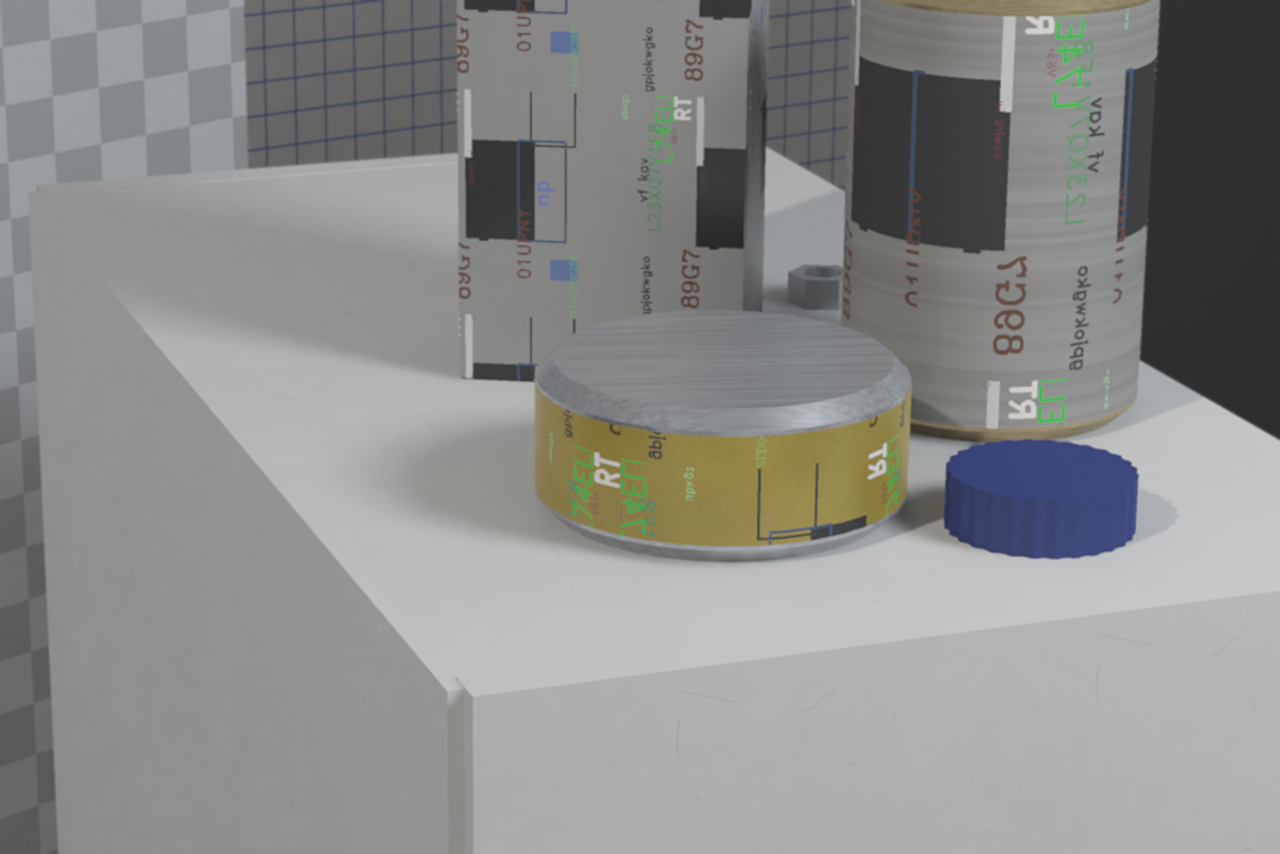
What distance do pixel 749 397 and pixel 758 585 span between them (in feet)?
0.137

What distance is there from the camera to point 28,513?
1.324 m

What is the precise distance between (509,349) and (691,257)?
0.053 metres

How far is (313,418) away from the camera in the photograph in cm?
85.0

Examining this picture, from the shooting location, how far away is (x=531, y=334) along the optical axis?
0.876 m

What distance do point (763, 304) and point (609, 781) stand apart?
0.914ft

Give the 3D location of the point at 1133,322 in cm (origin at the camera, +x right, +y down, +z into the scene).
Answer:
(12.0, -2.5, 84.5)

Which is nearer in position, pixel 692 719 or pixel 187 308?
pixel 692 719

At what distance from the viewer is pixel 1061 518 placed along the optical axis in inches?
29.79

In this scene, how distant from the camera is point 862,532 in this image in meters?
0.764

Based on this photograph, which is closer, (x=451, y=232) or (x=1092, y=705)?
(x=1092, y=705)

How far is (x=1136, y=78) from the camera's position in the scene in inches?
32.31

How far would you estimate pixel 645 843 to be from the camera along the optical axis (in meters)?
0.704

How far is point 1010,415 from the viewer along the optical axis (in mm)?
831

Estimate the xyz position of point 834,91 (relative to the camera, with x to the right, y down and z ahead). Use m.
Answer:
(0.212, -0.365, 3.773)

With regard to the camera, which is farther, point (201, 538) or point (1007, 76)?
point (201, 538)

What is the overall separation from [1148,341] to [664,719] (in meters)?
1.320
